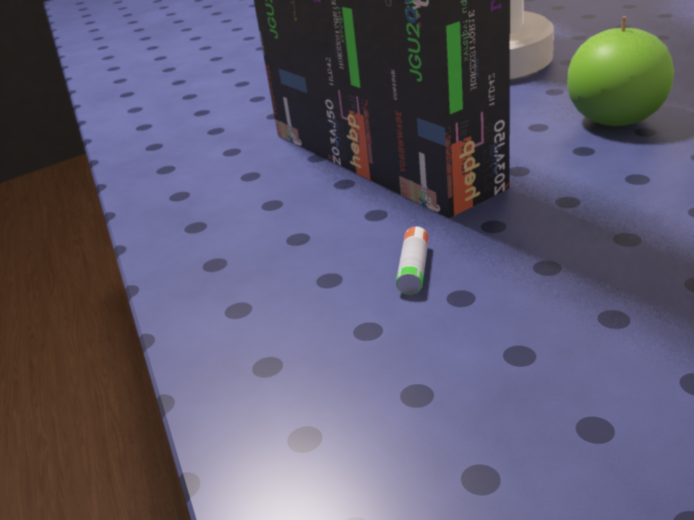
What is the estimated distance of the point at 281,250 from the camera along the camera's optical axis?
1.492ft

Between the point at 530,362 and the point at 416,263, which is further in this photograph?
the point at 416,263

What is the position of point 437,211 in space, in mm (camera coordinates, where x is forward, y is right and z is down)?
(472, 58, -31)

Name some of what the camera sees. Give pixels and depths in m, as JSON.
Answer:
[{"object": "battery", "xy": [412, 261], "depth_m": 0.402}]

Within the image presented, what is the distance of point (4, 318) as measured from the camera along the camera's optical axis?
213.7 centimetres

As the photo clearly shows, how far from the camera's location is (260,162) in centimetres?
57.2

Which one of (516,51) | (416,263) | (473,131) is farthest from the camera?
(516,51)

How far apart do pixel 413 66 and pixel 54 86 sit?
289.9cm

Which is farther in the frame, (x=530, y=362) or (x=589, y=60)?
(x=589, y=60)

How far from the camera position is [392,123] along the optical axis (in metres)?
0.472

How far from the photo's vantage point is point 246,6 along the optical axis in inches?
40.93

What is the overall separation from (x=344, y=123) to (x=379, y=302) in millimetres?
173

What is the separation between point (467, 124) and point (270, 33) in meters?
0.195

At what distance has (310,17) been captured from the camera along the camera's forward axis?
501 mm

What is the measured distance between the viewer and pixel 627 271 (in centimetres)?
39.4

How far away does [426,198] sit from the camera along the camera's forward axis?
18.68 inches

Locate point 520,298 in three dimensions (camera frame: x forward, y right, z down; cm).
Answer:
(38.5, 9.1, 2.0)

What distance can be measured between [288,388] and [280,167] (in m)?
0.253
